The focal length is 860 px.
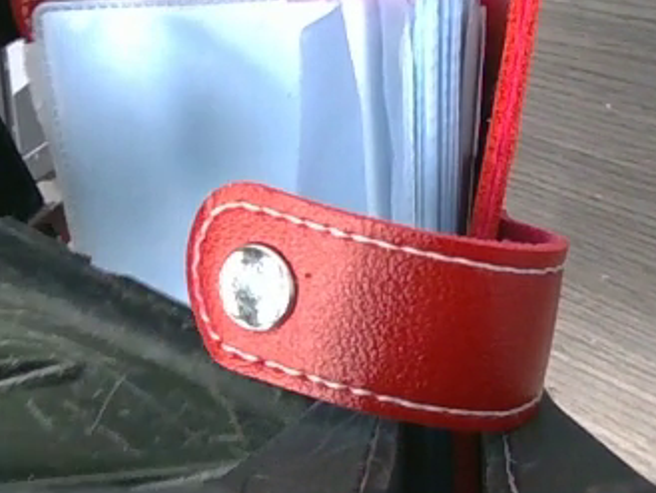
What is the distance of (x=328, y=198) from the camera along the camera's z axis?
10.4 cm

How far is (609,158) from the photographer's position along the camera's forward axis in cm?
23.9

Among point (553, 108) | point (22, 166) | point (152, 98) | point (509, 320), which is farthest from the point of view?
point (553, 108)

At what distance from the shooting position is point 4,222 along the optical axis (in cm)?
11.7

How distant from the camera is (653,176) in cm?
22.9

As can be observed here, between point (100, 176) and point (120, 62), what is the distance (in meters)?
0.018

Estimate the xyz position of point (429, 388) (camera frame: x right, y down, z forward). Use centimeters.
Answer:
(1.1, 1.5, 9.2)

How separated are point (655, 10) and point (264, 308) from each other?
0.586 feet

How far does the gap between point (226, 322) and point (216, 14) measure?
3.7 cm

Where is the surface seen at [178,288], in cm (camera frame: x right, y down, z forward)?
(-1.9, 0.6, 12.0)

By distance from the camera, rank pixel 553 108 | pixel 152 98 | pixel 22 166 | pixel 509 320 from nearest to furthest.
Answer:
1. pixel 509 320
2. pixel 152 98
3. pixel 22 166
4. pixel 553 108

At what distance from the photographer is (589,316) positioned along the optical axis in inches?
9.58

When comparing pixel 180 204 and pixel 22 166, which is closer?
pixel 180 204

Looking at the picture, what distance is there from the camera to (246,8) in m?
0.103

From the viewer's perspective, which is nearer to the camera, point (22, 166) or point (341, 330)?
point (341, 330)

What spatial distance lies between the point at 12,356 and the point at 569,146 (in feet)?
0.582

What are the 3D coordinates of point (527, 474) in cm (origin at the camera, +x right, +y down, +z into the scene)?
(2.0, 2.2, 8.2)

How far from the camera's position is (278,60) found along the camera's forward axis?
0.102 metres

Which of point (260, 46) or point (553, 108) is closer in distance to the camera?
point (260, 46)

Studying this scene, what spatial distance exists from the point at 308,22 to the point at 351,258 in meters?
0.028

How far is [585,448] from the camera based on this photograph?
0.088 m

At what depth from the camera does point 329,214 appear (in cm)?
9.2

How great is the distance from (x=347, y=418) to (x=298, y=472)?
1.6 centimetres
